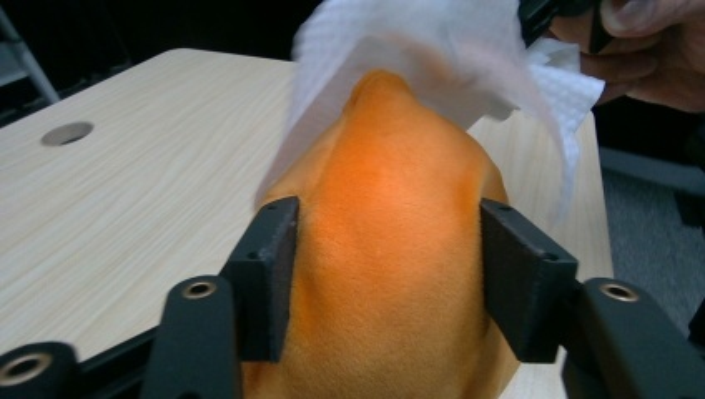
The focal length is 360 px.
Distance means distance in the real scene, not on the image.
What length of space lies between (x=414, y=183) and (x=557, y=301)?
0.04 meters

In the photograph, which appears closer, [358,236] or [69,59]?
[358,236]

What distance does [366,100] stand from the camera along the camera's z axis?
4.11 inches

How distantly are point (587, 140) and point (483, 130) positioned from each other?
0.10 meters

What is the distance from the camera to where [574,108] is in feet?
0.40

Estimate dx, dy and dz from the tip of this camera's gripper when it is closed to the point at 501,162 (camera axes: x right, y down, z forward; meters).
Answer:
(0.123, -0.036, 0.209)

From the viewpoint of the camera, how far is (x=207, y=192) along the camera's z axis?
0.30 meters

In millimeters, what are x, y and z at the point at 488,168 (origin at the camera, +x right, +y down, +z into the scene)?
(42, -10, 111)

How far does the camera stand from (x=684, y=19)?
0.14 meters

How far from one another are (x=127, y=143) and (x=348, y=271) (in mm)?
371

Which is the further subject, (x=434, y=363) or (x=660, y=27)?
(x=660, y=27)

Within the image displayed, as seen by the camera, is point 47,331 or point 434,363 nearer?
point 434,363

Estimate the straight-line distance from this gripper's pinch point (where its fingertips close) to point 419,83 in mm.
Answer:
44

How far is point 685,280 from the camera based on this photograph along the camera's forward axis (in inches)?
38.40

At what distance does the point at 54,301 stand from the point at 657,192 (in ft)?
5.23

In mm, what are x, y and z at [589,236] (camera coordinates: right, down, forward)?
(168, 26, 255)

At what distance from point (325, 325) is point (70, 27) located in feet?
7.43

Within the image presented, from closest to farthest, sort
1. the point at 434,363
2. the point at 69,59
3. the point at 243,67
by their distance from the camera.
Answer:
1. the point at 434,363
2. the point at 243,67
3. the point at 69,59

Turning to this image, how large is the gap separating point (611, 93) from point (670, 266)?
1151mm

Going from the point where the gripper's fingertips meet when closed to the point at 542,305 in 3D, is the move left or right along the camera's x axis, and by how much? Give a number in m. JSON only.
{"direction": "right", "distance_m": 0.028}

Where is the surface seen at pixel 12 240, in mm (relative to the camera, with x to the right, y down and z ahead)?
(-257, 31, 270)

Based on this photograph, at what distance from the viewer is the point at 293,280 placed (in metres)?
0.08

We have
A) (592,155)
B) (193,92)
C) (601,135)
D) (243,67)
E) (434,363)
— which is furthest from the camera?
(601,135)

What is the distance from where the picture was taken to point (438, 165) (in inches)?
3.81

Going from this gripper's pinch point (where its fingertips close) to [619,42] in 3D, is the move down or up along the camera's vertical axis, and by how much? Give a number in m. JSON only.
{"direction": "up", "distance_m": 0.071}

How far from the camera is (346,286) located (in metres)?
0.08

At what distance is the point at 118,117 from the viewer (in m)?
0.41
